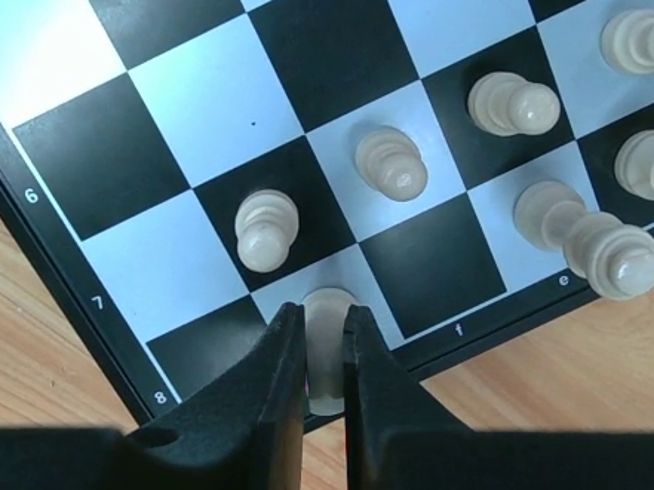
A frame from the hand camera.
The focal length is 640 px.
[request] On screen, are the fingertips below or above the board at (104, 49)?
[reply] below
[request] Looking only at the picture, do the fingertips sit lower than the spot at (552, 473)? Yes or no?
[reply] no
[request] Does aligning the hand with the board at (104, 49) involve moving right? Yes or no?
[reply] no
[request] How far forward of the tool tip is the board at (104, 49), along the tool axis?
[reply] 4.8 cm
